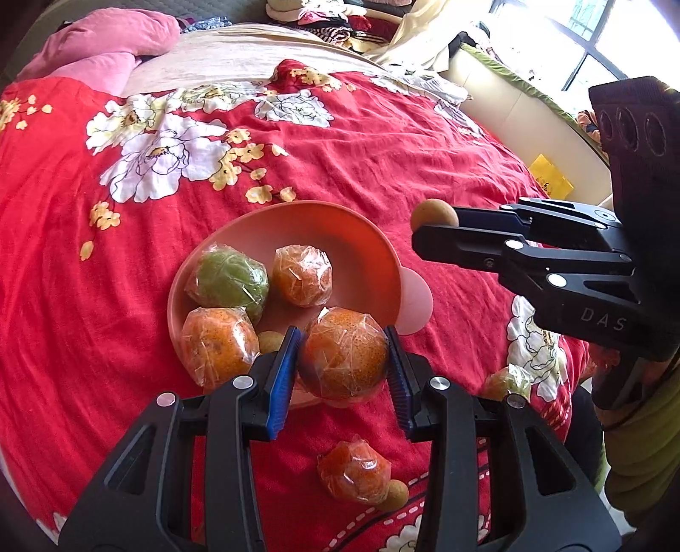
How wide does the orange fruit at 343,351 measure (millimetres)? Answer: 34
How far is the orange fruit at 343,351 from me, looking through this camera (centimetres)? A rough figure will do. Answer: 9
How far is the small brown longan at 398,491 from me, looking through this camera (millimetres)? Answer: 111
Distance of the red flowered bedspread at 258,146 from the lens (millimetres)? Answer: 229
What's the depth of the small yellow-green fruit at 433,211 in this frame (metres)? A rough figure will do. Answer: 0.12
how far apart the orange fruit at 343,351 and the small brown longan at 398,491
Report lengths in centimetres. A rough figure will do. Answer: 11
